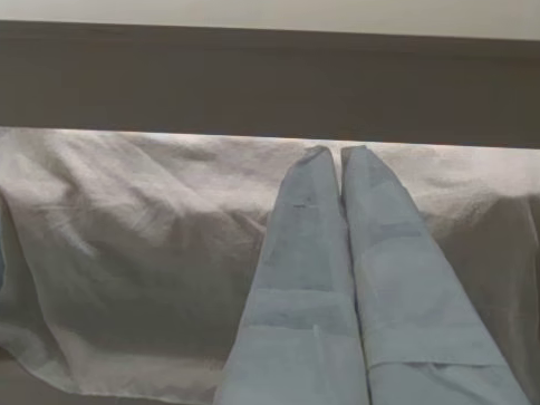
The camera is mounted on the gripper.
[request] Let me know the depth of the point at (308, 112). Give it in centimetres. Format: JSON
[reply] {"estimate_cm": 56.5}
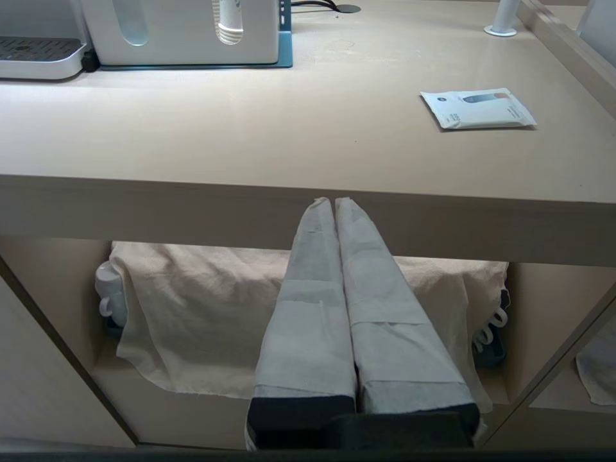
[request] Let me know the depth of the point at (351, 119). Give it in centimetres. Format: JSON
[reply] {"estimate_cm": 53.7}
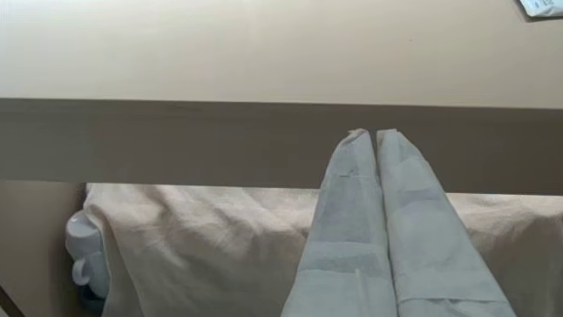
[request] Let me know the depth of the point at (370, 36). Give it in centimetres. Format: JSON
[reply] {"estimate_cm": 49.7}
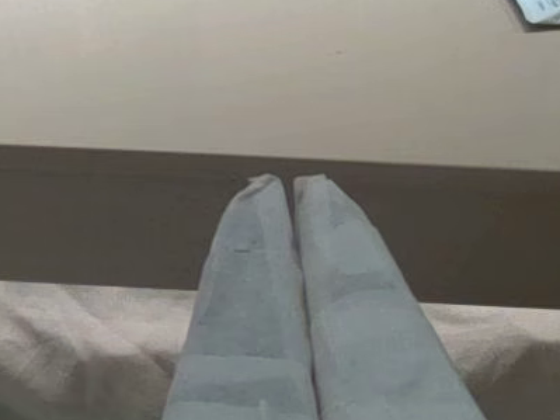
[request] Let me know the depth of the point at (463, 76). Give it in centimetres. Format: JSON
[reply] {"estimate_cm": 49.3}
